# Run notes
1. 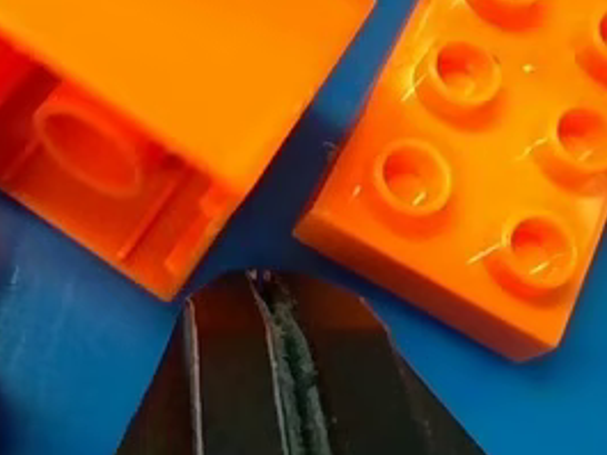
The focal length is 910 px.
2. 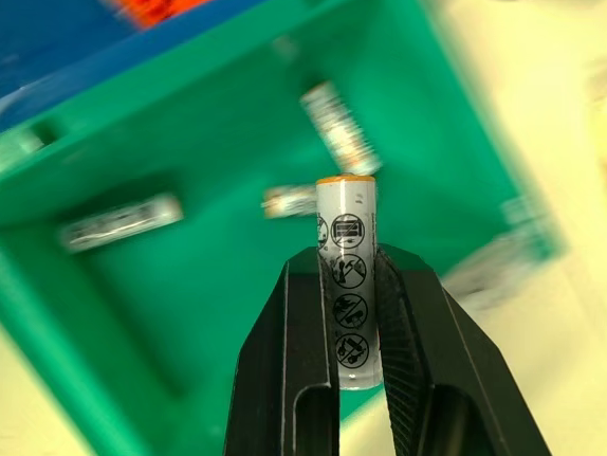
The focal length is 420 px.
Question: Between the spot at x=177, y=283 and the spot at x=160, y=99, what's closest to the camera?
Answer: The spot at x=160, y=99.

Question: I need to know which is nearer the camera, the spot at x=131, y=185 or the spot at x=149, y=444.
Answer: The spot at x=149, y=444.

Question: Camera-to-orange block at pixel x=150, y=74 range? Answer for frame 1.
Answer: 8.1 centimeters.

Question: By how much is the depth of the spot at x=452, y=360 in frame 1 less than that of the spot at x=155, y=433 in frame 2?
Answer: 3.6 centimeters.

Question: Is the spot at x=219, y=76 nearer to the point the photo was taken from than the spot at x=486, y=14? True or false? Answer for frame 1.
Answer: True.

